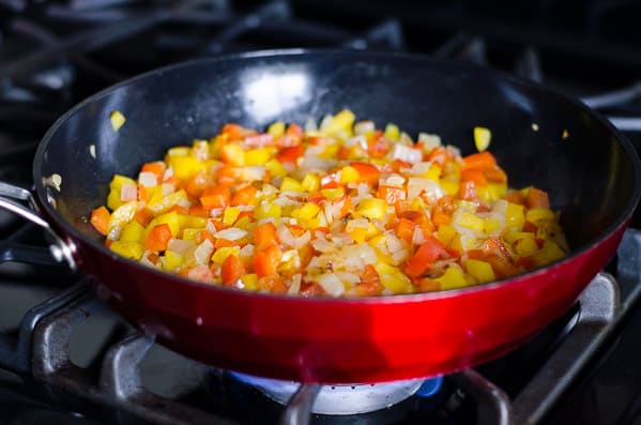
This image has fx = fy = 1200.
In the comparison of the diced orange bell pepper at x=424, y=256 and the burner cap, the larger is the burner cap.
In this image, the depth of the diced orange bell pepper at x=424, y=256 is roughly 22 inches.
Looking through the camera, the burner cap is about 22 inches away.
